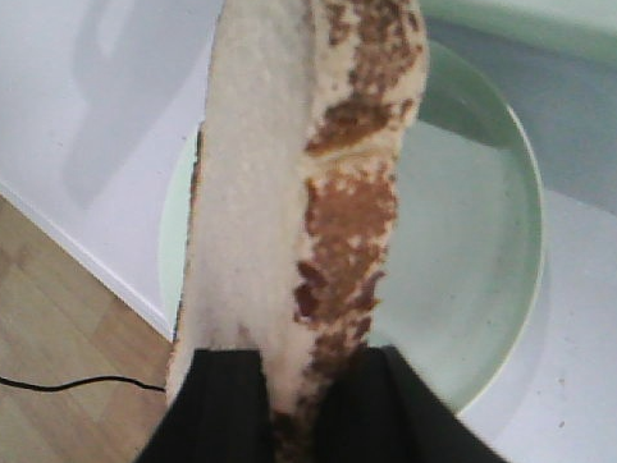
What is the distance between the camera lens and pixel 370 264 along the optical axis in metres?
0.09

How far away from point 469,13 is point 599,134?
7.1 centimetres

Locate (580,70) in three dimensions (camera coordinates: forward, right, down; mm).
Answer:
(256, 108, -64)

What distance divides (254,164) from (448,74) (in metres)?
0.18

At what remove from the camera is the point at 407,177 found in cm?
28.0

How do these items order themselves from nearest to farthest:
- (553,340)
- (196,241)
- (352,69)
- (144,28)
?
(352,69)
(196,241)
(553,340)
(144,28)

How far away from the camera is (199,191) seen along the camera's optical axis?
0.15 m

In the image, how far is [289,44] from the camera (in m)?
0.09

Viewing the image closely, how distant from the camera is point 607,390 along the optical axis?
0.23m

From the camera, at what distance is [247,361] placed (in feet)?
0.34

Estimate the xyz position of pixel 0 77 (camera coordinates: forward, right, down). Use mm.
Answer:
(457, -226, -113)

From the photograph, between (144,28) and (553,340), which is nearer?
(553,340)

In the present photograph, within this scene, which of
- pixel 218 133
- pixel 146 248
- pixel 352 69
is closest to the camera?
pixel 352 69

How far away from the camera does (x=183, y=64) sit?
368mm

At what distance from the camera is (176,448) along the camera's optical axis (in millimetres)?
84

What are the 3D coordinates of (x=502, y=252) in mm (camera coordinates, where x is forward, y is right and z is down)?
(254, 77, 8)

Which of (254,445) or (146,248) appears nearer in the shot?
(254,445)

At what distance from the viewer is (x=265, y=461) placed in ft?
0.30

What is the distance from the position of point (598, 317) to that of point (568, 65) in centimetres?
10.0

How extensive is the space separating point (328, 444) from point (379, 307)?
0.19m

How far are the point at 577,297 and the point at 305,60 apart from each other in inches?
7.68

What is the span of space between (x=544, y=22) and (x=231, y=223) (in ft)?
0.47
